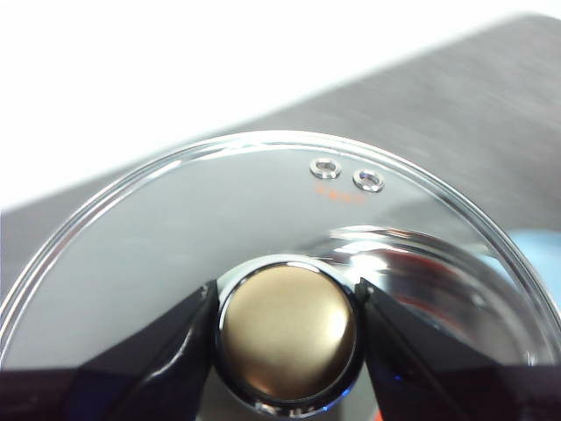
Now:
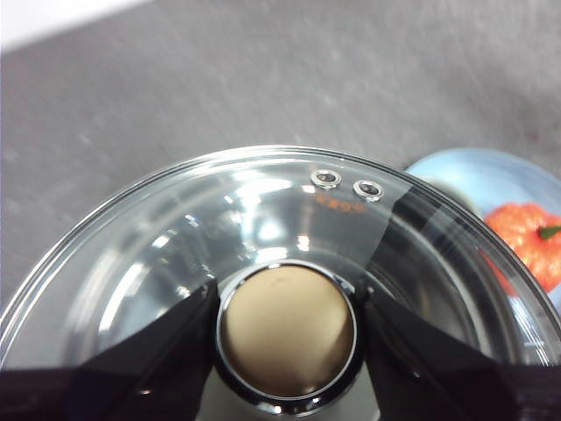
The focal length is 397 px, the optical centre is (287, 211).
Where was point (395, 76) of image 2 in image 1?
[481, 172]
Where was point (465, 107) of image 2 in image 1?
[548, 199]
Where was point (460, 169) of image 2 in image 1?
[542, 251]
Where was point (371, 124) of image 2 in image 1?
hidden
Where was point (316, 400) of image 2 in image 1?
moved
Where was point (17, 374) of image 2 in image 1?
on the gripper
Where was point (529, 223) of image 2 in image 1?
out of view
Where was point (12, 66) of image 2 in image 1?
hidden
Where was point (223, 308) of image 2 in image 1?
moved
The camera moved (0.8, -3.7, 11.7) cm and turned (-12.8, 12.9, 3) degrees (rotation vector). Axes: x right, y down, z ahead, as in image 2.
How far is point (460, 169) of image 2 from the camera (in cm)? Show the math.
In image 1: (542, 251)
Lens distortion: small
Corrected for the turn = (542, 251) rotated by (12.8, -12.9, -3) degrees = (430, 152)
Disparity in x = 430 - 460 = -30 px
Pixels from centre = 430 - 287 = 143 px
Depth = (focal length * move right - pixels from centre * move ahead) / disparity = (397 * 0.8 - 143 * 11.7) / (-30) = (317.6 - 1673.1) / (-30) = -1355.5 / (-30) = 45.2 cm
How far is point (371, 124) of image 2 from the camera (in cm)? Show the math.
In image 1: hidden, so can't triangulate
Estimated depth ~ 49.0 cm
